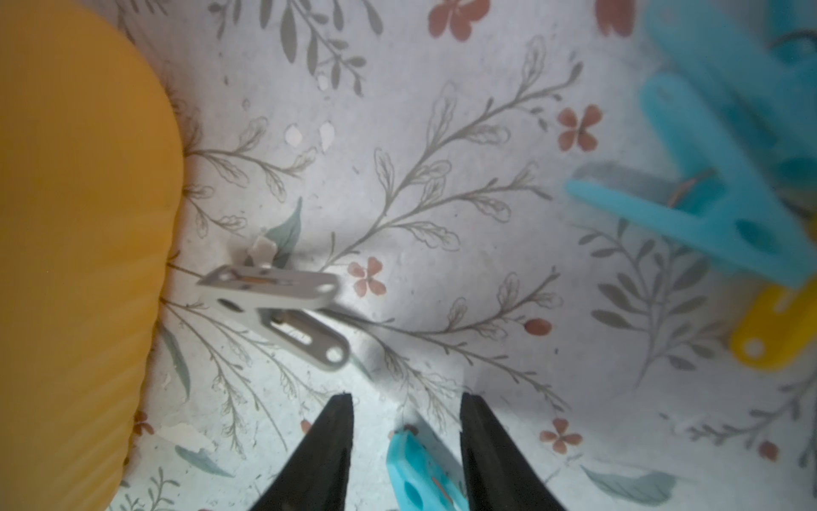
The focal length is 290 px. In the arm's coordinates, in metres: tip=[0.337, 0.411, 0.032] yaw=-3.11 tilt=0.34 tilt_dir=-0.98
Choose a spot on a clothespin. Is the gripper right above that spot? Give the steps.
Clothespin: at (265, 299)
Going straight down, the gripper lands at: (412, 391)
Offset right in the picture ≈ -0.048 m
Offset up in the picture ≈ 0.036 m
Picture right, in the arm's axes = (cos(yaw), sin(yaw)) = (cos(-3.11), sin(-3.11)) = (-1.000, -0.032)
Picture up, in the arm's axes = (-sin(yaw), cos(yaw)) = (0.032, -1.000)
Move = offset right · picture right + offset up · picture up = -0.048 · (-1.000, -0.032) + 0.036 · (0.032, -1.000) = (0.049, -0.034) m
Goal = tip + move = (0.337, 0.411) + (0.049, -0.034) = (0.386, 0.377) m
Length of the move = √(0.049² + (-0.034)²) = 0.060 m
Lined up (within 0.02 m)? 0.060 ≥ 0.02, so no
